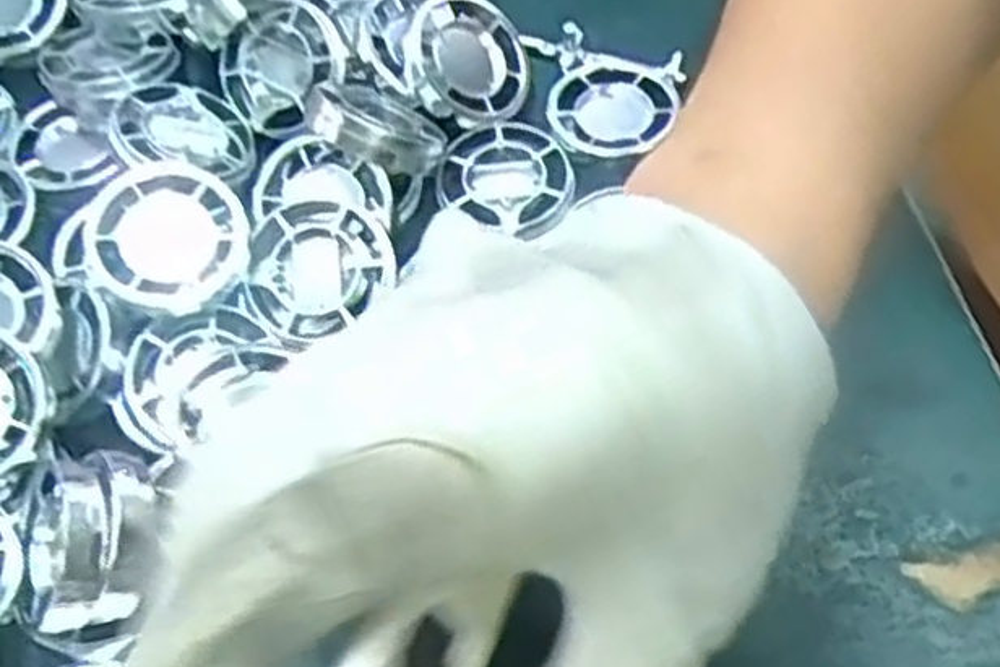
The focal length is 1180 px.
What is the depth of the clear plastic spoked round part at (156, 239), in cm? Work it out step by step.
Edge pixels: (81, 239), (250, 239)
Real span: about 4.3 cm
Span in the image = 250 - 81 = 169 px
Depth = focal length * real span / span in the image = 1180 * 4.3 / 169 = 30.0 cm
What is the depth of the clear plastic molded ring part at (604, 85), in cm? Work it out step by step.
Edge pixels: (530, 56), (683, 56)
Real span: about 4.6 cm
Span in the image = 683 - 530 = 153 px
Depth = focal length * real span / span in the image = 1180 * 4.6 / 153 = 35.5 cm
